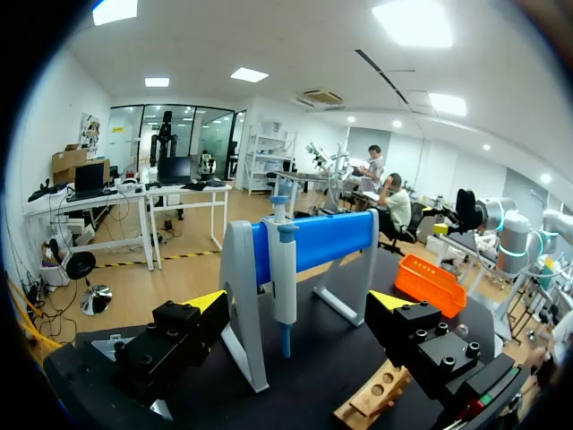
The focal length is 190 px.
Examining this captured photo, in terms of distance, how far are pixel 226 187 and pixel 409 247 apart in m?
3.06

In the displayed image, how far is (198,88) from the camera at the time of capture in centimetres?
330.4

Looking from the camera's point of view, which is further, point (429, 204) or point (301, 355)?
point (429, 204)

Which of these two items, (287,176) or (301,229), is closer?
(301,229)

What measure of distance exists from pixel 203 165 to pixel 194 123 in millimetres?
3971

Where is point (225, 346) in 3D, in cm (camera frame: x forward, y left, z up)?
(29.7, 13.8, -23.7)

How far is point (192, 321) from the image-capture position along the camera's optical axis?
67 millimetres

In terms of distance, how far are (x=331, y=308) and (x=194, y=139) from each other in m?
5.67

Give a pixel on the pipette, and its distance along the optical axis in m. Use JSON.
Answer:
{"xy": [284, 277], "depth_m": 0.193}

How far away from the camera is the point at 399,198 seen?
2188mm

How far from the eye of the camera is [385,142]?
5.05 metres

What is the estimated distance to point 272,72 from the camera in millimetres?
2583

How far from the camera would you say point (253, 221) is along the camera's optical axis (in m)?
2.96

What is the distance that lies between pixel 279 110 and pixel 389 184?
372.3 cm

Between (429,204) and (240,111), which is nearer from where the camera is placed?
(429,204)

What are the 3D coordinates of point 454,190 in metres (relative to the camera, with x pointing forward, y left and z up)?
(3.613, -4.109, 0.883)

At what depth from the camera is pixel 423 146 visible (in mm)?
4158

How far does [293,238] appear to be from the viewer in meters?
0.19
